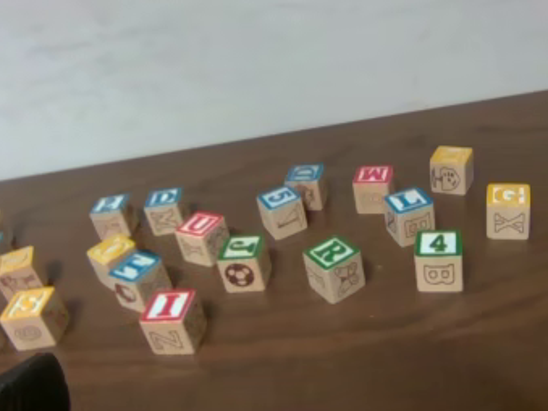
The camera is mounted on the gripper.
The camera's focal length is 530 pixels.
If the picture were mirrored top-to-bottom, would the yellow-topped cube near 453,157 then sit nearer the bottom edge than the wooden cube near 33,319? yes
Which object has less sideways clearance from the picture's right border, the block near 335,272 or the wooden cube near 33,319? the block
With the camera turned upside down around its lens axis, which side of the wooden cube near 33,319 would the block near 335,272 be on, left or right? left
